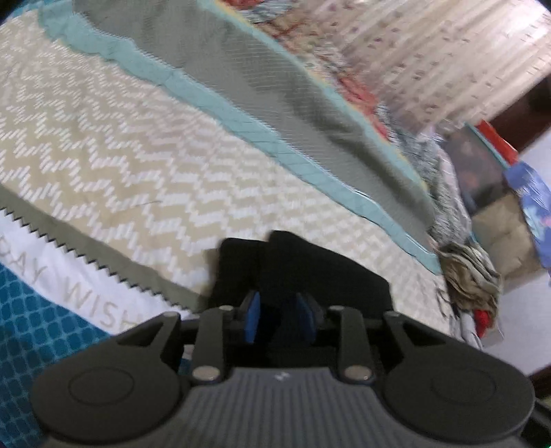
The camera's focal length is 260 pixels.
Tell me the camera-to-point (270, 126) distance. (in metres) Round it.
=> 0.44 metres
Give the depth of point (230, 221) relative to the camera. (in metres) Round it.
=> 0.25 metres
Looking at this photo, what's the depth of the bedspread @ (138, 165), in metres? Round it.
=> 0.20 metres
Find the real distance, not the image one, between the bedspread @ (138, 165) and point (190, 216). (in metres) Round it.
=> 0.07 metres
